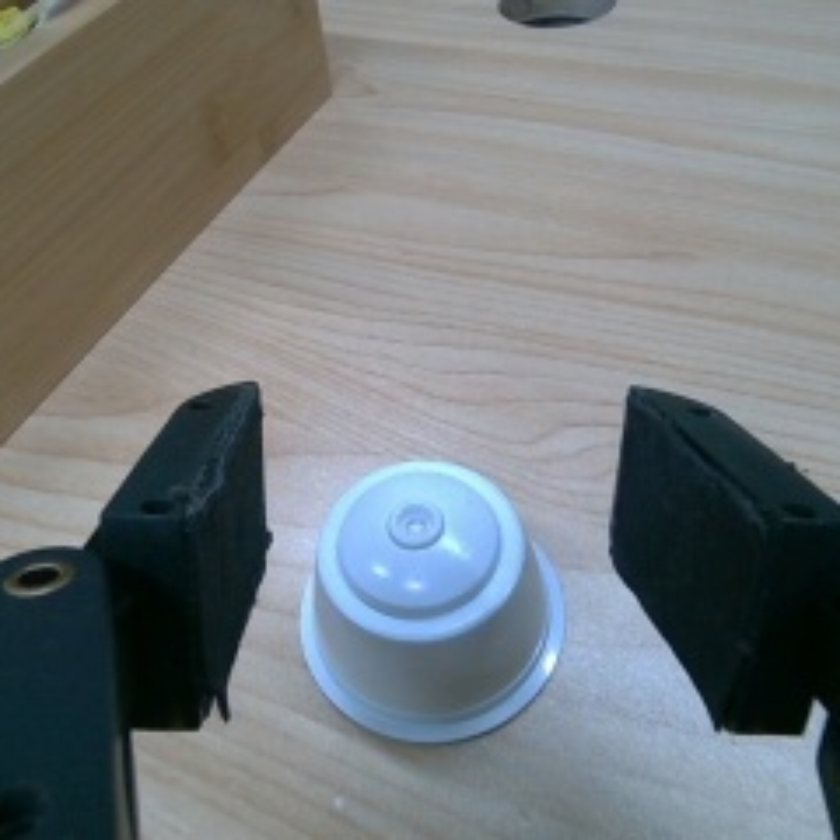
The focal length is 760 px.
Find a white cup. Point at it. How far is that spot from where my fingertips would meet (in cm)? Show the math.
Where the fingertips would meet: at (439, 478), depth ≈ 11.2 cm
White cup: at (428, 614), depth ≈ 12.7 cm
Forward = object depth - fingertip depth = 12.7 - 11.2 = 1.5 cm
Right of the fingertips ≈ -0.1 cm
Down from the fingertips ≈ 2.4 cm
Total distance = √(forward² + right² + down²) = √(1.5² + (-0.1)² + 2.4²) = 2.8 cm
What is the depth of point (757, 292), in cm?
20.1
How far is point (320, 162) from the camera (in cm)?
27.0
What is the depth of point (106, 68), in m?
0.199
